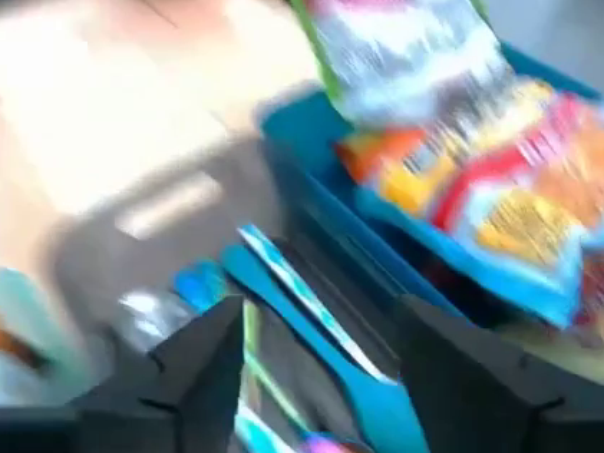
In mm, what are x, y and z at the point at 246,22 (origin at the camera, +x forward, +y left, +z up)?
(485, 59, 214)

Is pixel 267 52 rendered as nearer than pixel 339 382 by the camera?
No

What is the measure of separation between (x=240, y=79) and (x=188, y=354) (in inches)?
15.25

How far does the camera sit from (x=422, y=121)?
29.1cm

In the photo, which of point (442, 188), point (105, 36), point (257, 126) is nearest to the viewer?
point (442, 188)

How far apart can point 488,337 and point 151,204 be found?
188mm

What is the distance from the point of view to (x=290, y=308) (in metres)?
0.275

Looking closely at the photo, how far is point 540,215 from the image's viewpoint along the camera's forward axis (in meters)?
0.217

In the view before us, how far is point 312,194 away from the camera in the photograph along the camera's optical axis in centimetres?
26.2

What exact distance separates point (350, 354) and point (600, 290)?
0.123 meters

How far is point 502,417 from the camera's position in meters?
0.066

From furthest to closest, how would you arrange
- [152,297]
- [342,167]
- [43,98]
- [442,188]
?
[43,98], [342,167], [152,297], [442,188]

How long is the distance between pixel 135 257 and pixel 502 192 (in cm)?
18.5

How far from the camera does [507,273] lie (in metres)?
0.210

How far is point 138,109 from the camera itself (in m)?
0.401

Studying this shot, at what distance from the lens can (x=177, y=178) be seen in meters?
0.242

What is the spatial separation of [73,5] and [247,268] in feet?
1.403

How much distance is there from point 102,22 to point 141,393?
1.752 feet

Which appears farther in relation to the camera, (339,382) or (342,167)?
(342,167)

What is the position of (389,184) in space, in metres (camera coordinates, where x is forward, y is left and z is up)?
(0.260, -0.048, 0.023)

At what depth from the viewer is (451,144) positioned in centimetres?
24.7

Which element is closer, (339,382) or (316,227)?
(339,382)

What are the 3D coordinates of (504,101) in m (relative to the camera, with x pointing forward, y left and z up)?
(0.262, -0.111, 0.069)
